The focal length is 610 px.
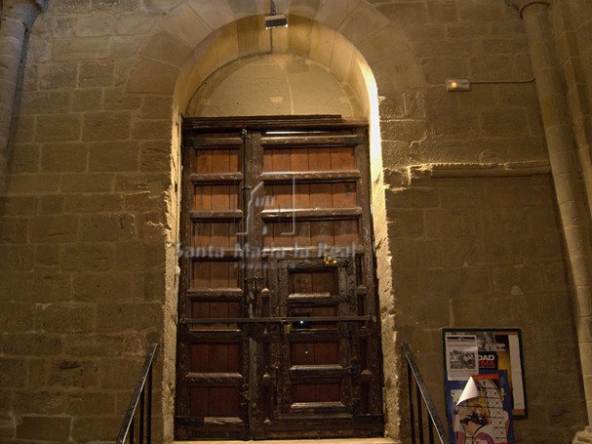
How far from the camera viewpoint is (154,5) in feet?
17.2

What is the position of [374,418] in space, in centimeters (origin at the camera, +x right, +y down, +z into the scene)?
(62, 154, 480)

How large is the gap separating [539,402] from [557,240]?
119 cm

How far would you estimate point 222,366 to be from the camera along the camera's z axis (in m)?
4.90

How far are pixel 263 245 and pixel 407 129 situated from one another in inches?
60.0

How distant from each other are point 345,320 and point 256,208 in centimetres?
124

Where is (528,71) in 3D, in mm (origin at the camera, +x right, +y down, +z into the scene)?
(1887, -1223, 5058)

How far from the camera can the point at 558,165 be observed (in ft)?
15.3

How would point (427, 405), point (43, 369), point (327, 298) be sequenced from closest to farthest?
1. point (427, 405)
2. point (43, 369)
3. point (327, 298)

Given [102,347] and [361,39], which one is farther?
[361,39]

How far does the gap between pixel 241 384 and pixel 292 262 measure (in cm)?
109

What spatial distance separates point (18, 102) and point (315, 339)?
10.3ft

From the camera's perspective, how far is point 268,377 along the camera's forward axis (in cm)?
485

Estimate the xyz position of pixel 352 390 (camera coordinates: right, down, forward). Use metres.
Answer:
(0.45, 1.34, 4.85)

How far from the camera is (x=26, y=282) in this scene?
4452 mm

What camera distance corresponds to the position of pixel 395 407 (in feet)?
14.4

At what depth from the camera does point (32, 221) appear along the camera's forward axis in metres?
4.58

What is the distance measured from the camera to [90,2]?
17.3ft

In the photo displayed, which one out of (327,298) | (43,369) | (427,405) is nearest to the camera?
(427,405)

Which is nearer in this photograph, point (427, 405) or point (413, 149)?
point (427, 405)

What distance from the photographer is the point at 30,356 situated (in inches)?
169

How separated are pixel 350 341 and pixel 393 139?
1.65 m

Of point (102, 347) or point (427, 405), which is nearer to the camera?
point (427, 405)
